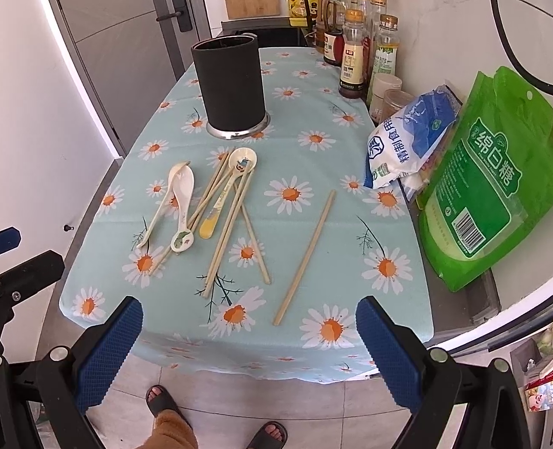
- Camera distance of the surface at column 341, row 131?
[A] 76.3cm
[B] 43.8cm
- [B] 43.8cm
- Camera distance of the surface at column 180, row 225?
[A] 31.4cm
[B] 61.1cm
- [A] 31.4cm
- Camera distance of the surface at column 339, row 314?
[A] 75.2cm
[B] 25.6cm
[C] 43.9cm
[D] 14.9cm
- [B] 25.6cm
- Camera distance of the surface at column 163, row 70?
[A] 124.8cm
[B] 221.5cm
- [A] 124.8cm
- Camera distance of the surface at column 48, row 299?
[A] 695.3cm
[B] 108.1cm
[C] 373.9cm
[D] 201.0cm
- [B] 108.1cm
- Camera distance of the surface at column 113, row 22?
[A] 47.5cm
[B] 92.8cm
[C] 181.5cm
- [B] 92.8cm
